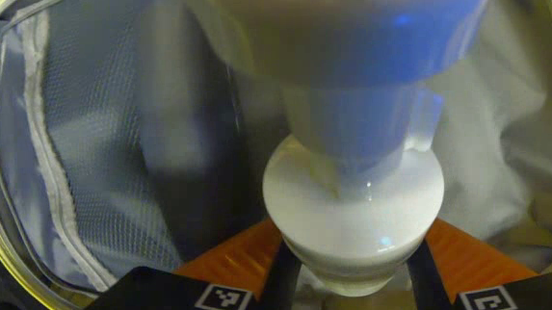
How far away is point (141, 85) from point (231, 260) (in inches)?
3.62

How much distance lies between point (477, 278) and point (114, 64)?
196mm

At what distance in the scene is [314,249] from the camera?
0.094m

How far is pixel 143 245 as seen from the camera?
16.5cm

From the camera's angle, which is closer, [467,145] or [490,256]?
[490,256]

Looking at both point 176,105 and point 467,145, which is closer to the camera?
point 176,105

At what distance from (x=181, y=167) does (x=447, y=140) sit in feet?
0.535

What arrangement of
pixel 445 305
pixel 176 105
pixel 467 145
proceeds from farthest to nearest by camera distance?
1. pixel 467 145
2. pixel 176 105
3. pixel 445 305

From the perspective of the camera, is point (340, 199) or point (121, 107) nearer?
point (340, 199)

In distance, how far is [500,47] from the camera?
15.9 centimetres

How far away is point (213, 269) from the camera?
0.106 meters

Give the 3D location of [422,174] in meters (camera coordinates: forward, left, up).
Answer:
(0.093, -0.047, -0.009)

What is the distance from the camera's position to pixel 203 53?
13.2 centimetres

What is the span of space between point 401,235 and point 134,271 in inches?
3.50

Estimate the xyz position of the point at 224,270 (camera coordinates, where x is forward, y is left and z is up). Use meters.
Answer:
(0.105, 0.021, -0.048)

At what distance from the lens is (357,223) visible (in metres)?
0.092

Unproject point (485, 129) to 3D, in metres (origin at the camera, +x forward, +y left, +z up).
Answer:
(0.175, -0.141, 0.014)

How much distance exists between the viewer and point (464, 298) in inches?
2.63

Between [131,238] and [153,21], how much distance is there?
0.134 m

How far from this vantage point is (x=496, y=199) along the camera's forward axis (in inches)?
7.09

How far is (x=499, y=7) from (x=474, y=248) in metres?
0.191

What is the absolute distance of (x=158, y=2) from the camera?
122 mm

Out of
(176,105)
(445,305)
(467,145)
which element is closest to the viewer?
(445,305)
